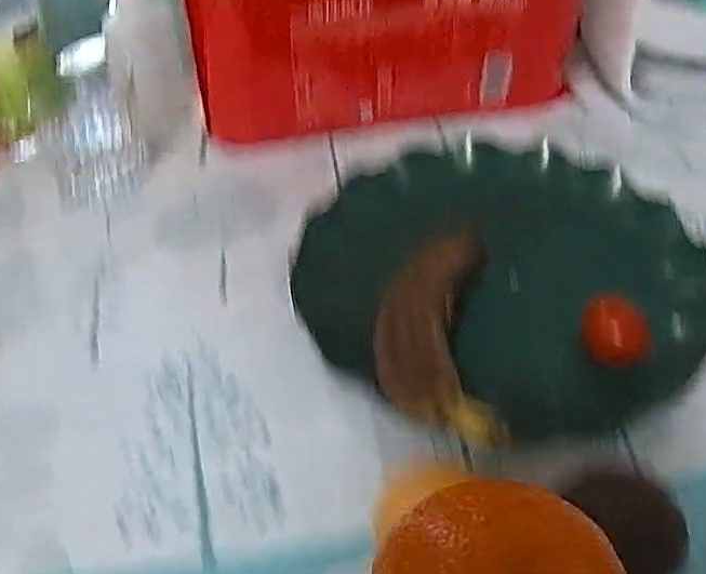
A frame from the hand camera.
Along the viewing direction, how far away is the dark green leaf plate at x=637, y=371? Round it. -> 32 cm.
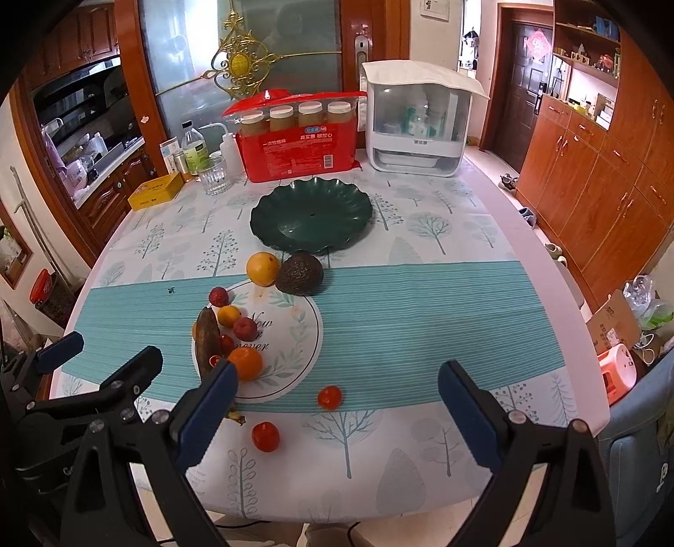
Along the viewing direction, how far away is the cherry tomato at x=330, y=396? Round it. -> 28 cm.
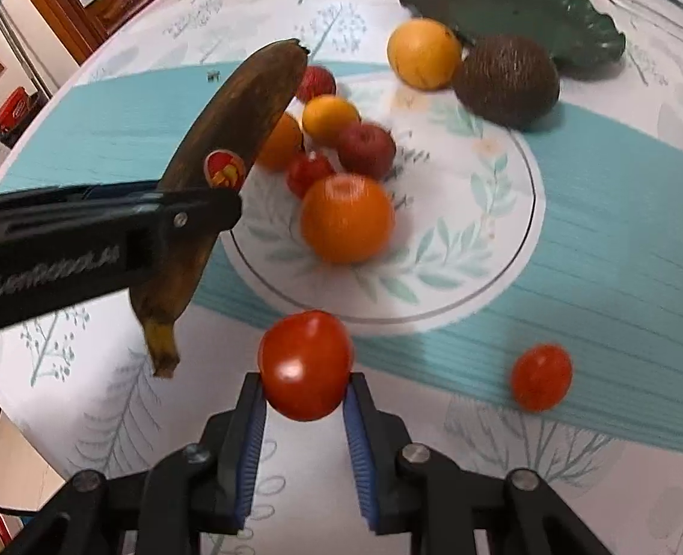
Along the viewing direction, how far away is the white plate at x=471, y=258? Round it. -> 18 cm.
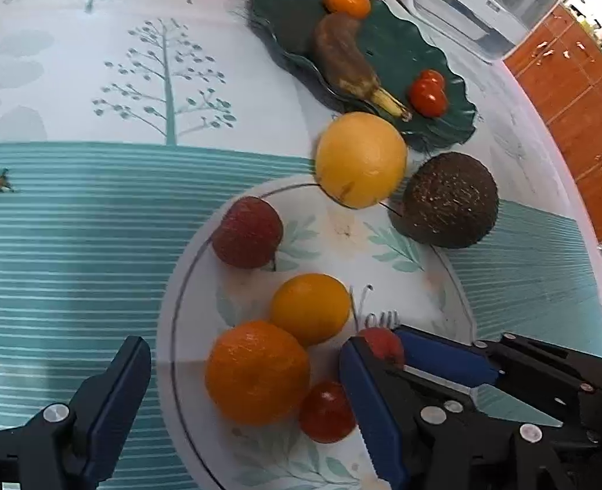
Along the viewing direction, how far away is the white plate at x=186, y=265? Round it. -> 15 cm.
